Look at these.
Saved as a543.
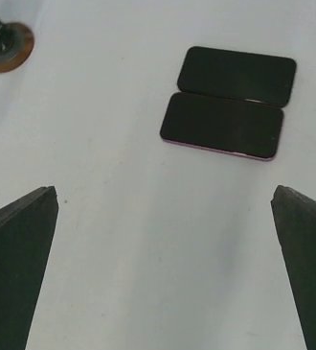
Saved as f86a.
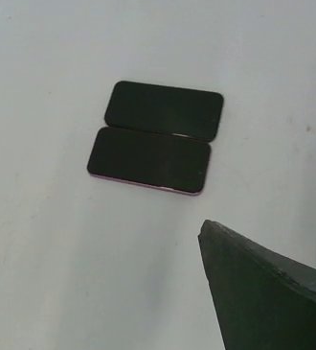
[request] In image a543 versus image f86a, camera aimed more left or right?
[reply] left
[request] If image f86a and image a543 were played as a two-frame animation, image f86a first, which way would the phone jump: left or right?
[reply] right
